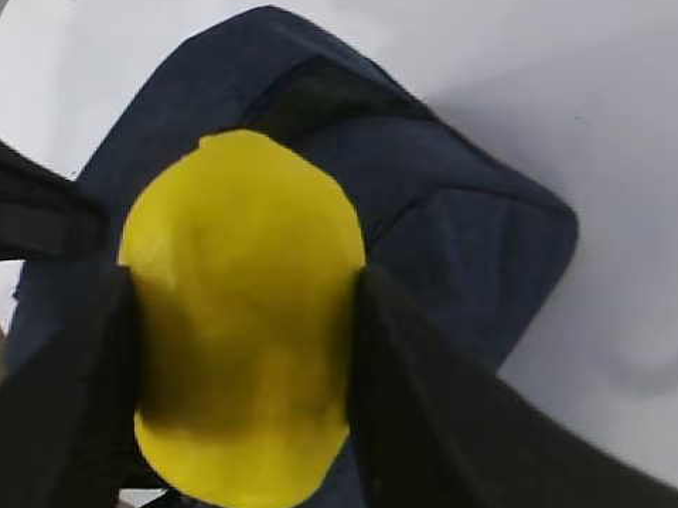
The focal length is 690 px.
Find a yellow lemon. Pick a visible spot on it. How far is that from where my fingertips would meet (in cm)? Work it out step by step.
Where the fingertips would meet: at (243, 313), depth ≈ 12.1 cm
Yellow lemon: at (241, 246), depth ≈ 10.7 cm
Forward = object depth - fingertip depth = 10.7 - 12.1 = -1.4 cm
Right of the fingertips ≈ 0.0 cm
Down from the fingertips ≈ -1.3 cm
Total distance = √(forward² + right² + down²) = √((-1.4)² + 0.0² + (-1.3)²) = 1.9 cm
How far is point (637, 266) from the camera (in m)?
0.330
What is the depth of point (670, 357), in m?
0.315
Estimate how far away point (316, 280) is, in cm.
10.8
